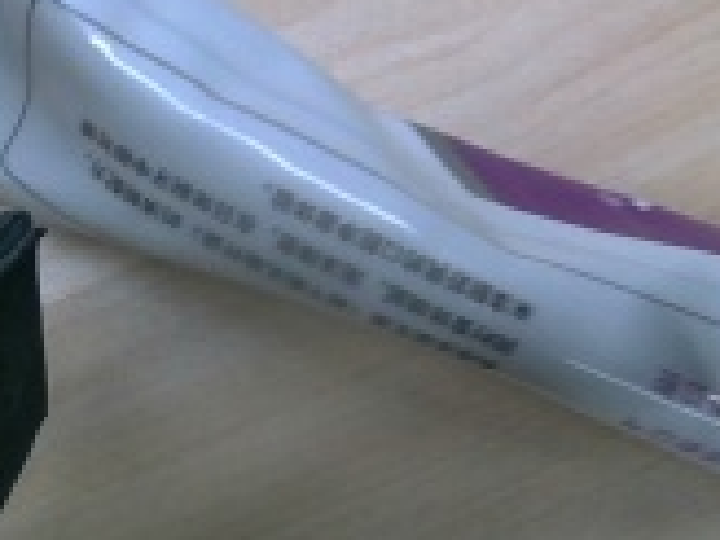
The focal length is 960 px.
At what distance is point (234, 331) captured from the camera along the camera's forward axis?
130mm

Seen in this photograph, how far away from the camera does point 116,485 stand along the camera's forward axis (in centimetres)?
12.5

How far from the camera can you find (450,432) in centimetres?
13.5

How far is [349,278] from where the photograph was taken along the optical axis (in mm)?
103

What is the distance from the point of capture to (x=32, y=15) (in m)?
0.088

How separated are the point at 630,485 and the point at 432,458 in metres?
0.029

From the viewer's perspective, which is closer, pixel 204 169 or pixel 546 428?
pixel 204 169

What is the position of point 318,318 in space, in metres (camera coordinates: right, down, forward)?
(-0.006, 0.007, 0.132)

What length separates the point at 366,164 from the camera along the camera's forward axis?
0.337 ft

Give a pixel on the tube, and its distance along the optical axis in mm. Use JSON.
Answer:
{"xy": [287, 195], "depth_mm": 100}

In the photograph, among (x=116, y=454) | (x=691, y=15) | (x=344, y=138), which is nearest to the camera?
(x=344, y=138)

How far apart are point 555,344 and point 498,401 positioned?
28 millimetres

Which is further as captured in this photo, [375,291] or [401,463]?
[401,463]

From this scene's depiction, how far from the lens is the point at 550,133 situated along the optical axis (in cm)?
14.2

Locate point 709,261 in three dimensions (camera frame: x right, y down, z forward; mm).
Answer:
(37, -1, 105)

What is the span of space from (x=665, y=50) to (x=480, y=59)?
3.0 cm

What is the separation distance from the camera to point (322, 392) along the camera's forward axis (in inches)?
5.19
